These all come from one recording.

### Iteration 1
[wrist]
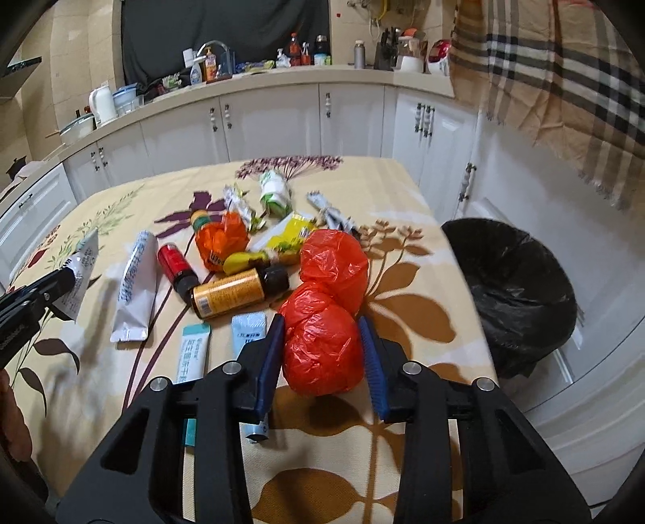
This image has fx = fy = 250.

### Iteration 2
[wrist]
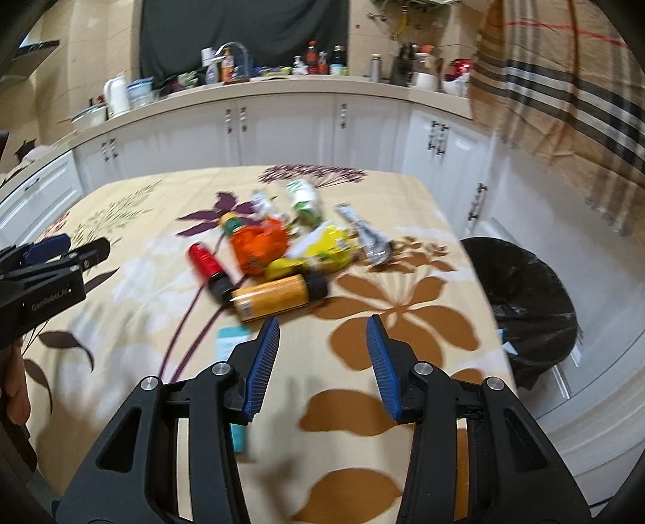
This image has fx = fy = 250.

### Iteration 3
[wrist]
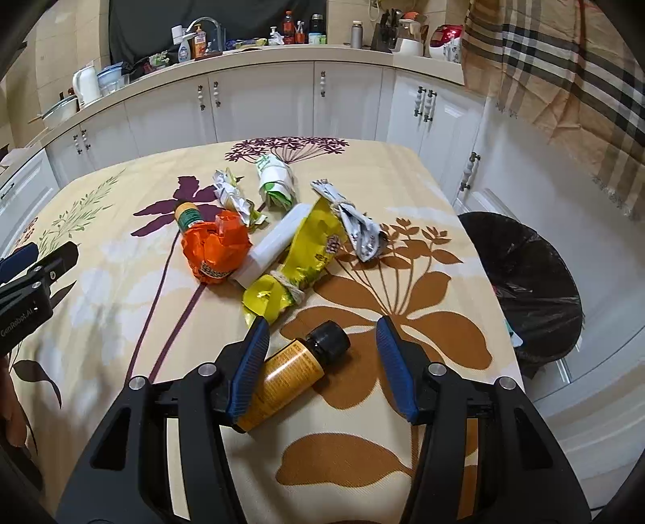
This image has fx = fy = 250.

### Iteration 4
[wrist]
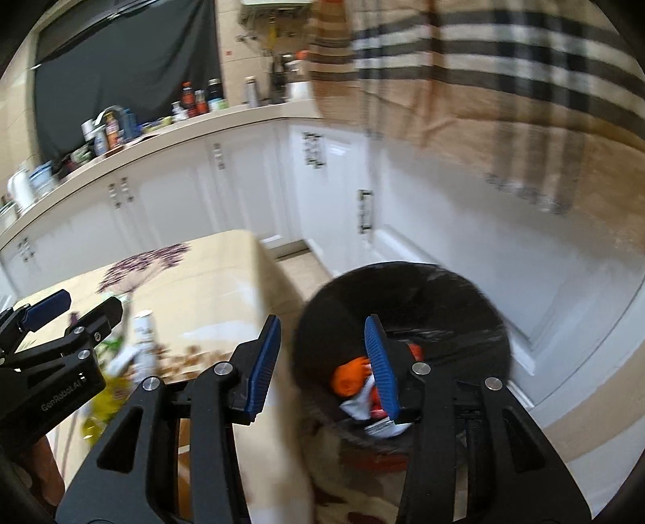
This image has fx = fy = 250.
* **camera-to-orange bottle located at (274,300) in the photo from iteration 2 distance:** 0.166 metres.
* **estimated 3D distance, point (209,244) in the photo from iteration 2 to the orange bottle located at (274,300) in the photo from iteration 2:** 0.122 metres.
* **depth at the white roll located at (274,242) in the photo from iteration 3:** 0.170 metres.
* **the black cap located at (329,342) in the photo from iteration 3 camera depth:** 0.114 metres.
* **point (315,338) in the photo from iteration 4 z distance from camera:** 0.314 metres.
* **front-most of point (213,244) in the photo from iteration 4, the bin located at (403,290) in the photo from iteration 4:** Point (213,244) in the photo from iteration 4.
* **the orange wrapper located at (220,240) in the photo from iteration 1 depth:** 0.177 metres.
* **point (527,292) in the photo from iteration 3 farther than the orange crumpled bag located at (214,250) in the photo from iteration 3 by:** 0.208 metres.
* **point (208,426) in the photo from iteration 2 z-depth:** 0.050 metres.
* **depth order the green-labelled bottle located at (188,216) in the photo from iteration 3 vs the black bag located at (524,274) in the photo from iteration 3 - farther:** The black bag.
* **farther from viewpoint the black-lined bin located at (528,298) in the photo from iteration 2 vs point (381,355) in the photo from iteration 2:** The black-lined bin located at (528,298) in the photo from iteration 2.
